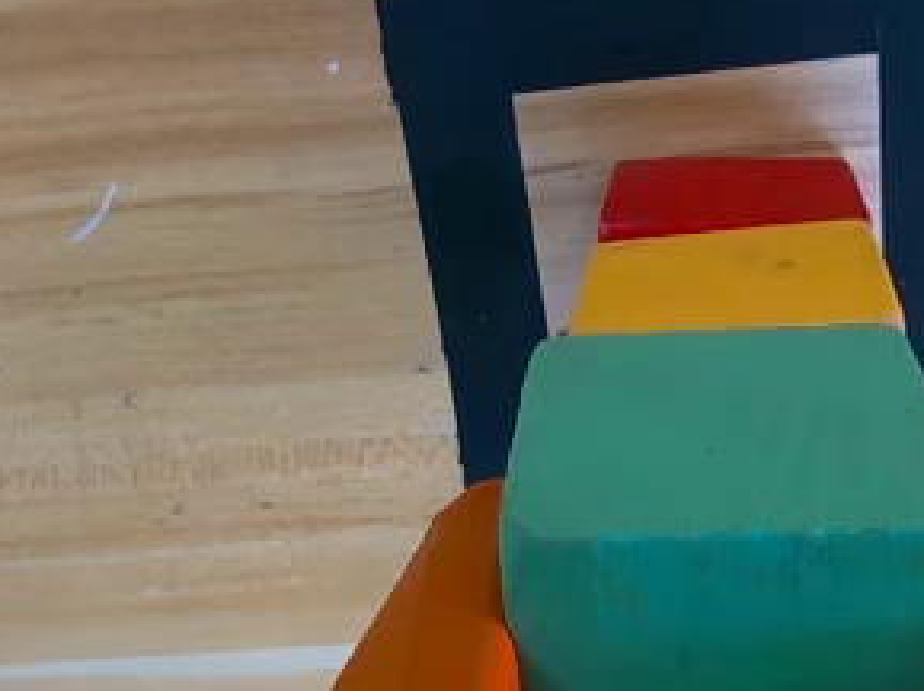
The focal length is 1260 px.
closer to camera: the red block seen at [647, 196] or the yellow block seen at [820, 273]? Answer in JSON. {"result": "yellow block"}
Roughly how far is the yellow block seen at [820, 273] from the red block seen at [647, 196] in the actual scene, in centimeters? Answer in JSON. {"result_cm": 4.7}
